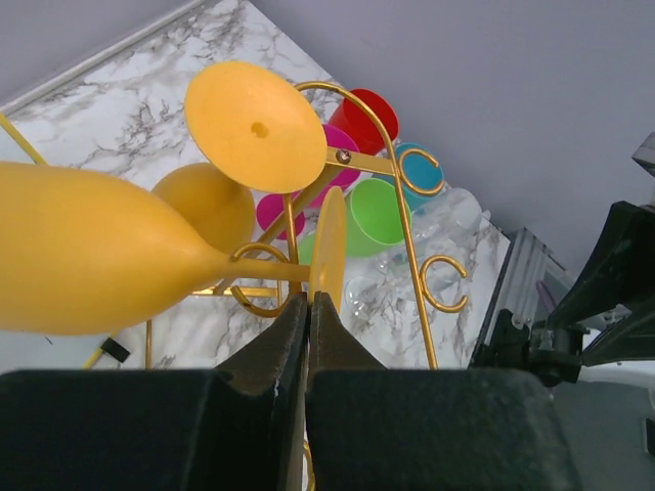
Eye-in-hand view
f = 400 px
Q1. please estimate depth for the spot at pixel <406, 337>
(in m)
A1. 0.617 metres

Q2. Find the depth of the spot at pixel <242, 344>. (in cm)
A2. 49.9 centimetres

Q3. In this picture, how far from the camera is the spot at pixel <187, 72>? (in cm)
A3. 60.6 centimetres

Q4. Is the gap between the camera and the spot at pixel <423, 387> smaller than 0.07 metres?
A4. Yes

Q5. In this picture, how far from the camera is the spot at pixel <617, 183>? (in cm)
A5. 68.6 centimetres

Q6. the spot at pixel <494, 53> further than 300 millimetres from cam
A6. Yes

